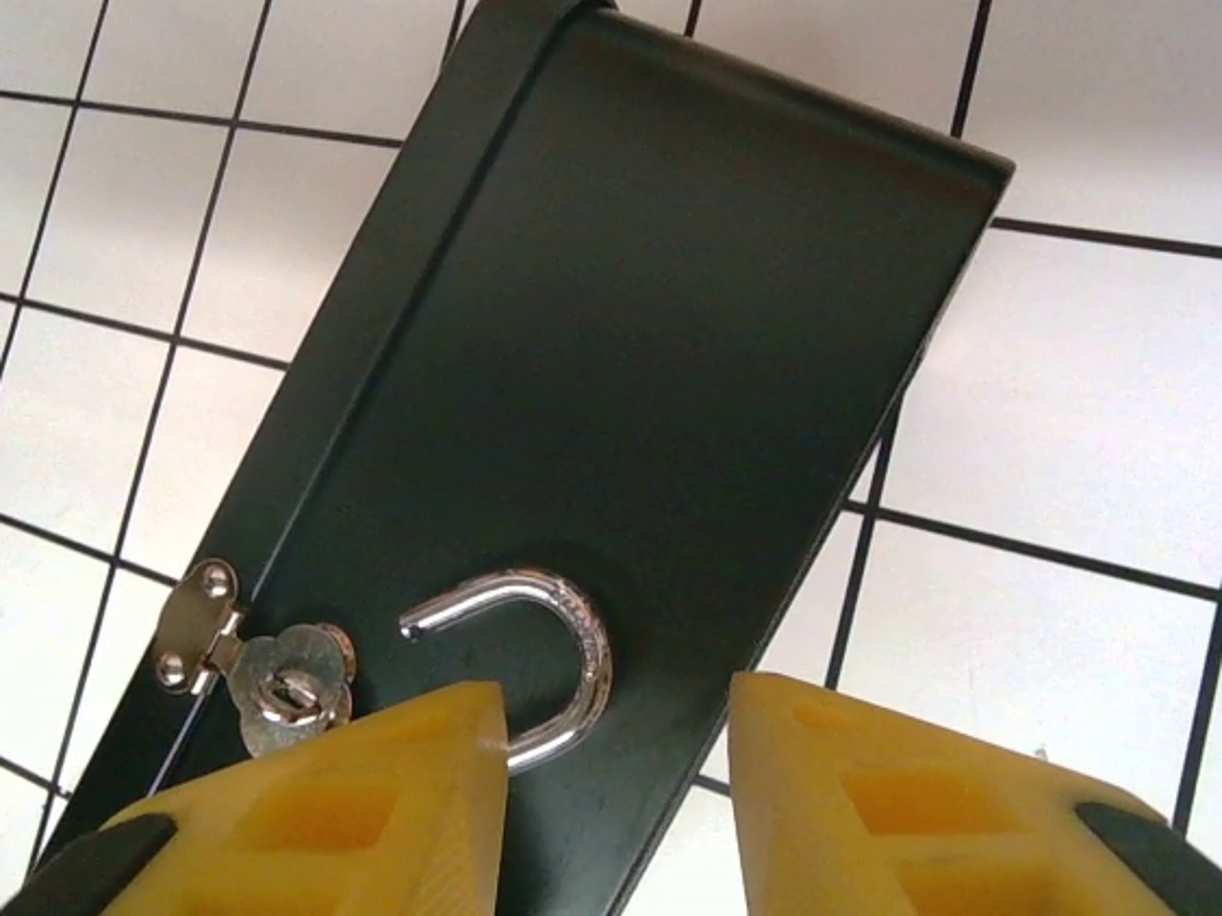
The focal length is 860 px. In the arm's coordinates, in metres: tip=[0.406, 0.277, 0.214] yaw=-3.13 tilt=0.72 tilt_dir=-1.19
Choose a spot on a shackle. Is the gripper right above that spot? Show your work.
Shackle: pixel (593, 665)
Going straight down, the gripper lands at: (668, 691)
Offset right in the picture ≈ -0.010 m
Offset up in the picture ≈ 0.004 m
Picture right, in the arm's axes = (cos(yaw), sin(yaw)) = (cos(-3.13), sin(-3.13)) = (-1.000, -0.012)
Picture up, in the arm's axes = (-sin(yaw), cos(yaw)) = (0.012, -1.000)
Move = offset right × picture right + offset up × picture up = -0.010 × (-1.000, -0.012) + 0.004 × (0.012, -1.000) = (0.010, -0.004) m
Goal = tip + move = (0.406, 0.277) + (0.010, -0.004) = (0.416, 0.273) m
Length of the move = √(0.010² + (-0.004)²) = 0.011 m
Lined up (within 0.02 m)? 0.011 < 0.02, so yes
